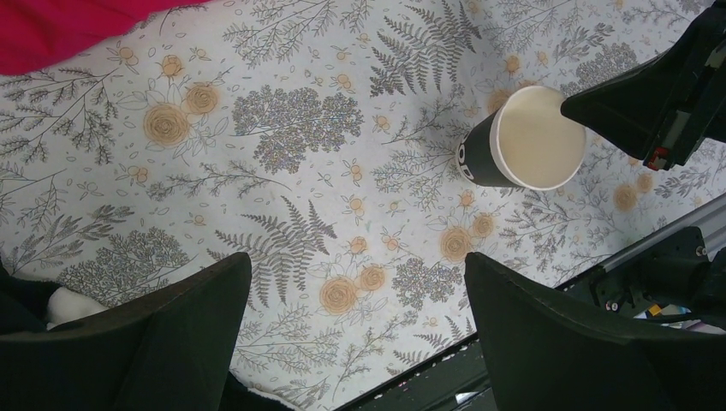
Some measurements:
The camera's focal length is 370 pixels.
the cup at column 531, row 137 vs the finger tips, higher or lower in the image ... higher
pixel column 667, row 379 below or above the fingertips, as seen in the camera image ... below
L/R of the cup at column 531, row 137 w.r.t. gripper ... right
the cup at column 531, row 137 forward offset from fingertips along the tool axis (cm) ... 18.7
